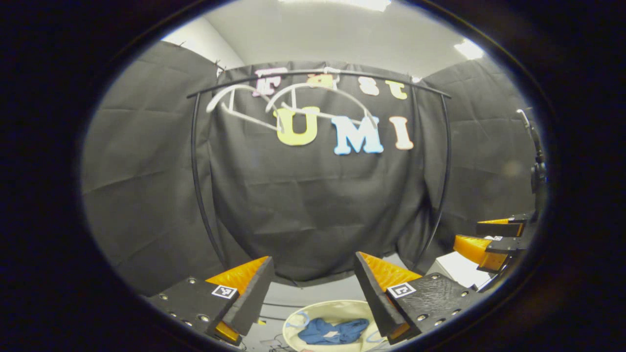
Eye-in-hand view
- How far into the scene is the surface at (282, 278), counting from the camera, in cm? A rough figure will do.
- Maybe 101 centimeters.
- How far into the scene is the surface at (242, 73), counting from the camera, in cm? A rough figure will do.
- Maybe 93 centimeters.
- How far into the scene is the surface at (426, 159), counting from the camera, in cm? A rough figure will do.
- Maybe 94 centimeters.
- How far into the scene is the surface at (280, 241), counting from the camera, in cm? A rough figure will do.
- Maybe 96 centimeters.
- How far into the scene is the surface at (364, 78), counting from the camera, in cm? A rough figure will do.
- Maybe 102 centimeters.
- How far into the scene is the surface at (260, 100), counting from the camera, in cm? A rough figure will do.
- Maybe 97 centimeters.
